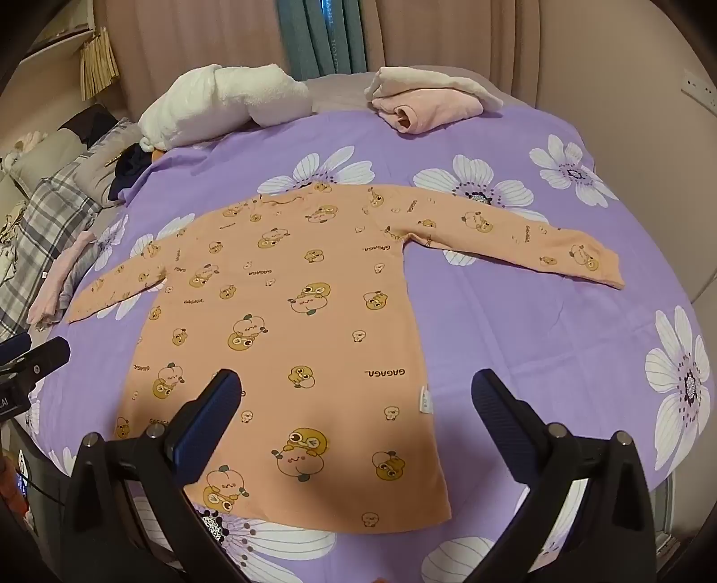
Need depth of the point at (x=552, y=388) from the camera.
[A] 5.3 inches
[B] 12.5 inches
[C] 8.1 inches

C

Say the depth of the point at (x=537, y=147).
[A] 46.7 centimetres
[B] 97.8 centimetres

A

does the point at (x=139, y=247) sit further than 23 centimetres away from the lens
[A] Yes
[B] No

A

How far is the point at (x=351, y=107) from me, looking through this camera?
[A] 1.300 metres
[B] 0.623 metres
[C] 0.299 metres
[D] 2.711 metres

B

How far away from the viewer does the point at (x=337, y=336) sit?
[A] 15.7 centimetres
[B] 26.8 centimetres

B

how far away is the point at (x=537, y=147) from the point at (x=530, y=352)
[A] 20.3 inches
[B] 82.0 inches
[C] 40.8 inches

A

